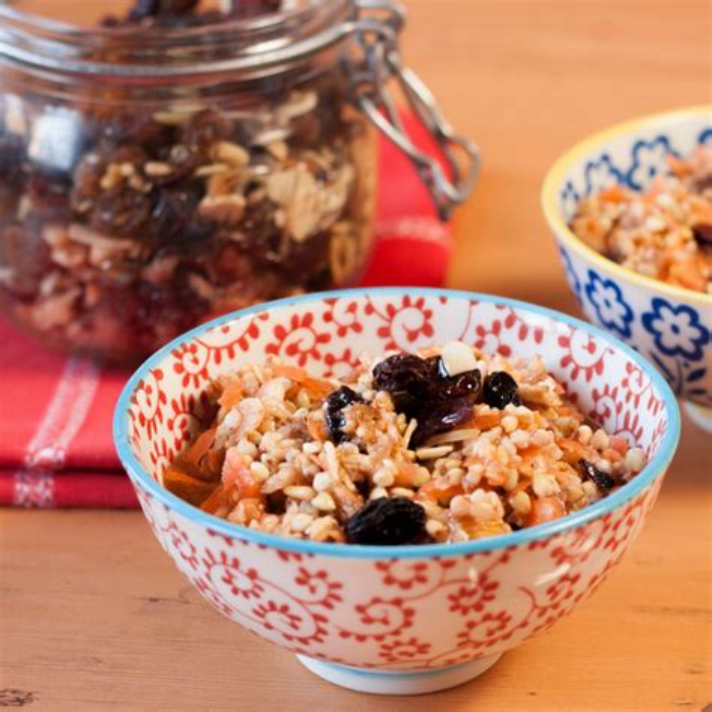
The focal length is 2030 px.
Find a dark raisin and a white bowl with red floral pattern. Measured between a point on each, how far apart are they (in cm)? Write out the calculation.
Dark raisin: at (386, 521), depth ≈ 42.4 cm
White bowl with red floral pattern: at (407, 582), depth ≈ 40.8 cm
Difference in the image plane ≈ 1.1 cm
Depth difference = 42.4 − 40.8 = 1.6 cm
Distance = √(difference in the image plane² + depth difference²) = √(1.1² + 1.6²) = 1.9 cm
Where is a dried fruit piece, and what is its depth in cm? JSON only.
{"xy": [428, 392], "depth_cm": 46.2}
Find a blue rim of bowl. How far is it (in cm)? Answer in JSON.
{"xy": [397, 549], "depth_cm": 40.5}
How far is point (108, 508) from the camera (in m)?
0.543
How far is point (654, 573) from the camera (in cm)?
50.6
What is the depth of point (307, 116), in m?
0.582
